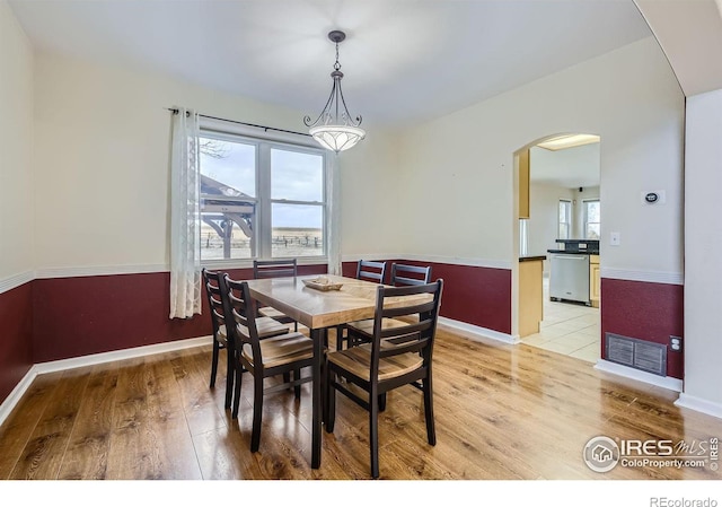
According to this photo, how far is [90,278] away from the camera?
3021 millimetres

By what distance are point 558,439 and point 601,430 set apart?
0.32m

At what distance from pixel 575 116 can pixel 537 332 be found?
2340 millimetres

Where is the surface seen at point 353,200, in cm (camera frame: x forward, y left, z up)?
(457, 10, 71)

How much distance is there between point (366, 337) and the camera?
2387mm

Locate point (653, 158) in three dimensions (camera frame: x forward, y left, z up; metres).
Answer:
(2.61, -2.22, 0.72)

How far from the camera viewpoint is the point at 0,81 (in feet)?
7.07

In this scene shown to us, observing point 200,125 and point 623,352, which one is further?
point 200,125

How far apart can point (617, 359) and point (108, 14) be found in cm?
461

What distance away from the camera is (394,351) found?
5.64ft

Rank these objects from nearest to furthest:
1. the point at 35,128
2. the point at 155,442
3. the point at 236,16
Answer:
1. the point at 155,442
2. the point at 236,16
3. the point at 35,128

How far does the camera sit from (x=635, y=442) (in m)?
1.89

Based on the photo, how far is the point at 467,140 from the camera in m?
4.07

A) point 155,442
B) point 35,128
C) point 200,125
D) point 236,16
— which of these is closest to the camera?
point 155,442

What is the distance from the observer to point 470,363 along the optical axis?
3.08 m

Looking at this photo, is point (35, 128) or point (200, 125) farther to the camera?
point (200, 125)

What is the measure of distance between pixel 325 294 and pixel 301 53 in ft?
6.50

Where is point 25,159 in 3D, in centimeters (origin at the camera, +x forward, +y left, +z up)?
(262, 256, 71)

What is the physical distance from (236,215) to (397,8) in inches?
99.6

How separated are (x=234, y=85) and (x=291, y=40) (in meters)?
1.08

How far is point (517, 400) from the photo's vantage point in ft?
7.81

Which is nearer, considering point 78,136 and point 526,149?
point 78,136

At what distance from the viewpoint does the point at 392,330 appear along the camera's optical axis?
65.5 inches
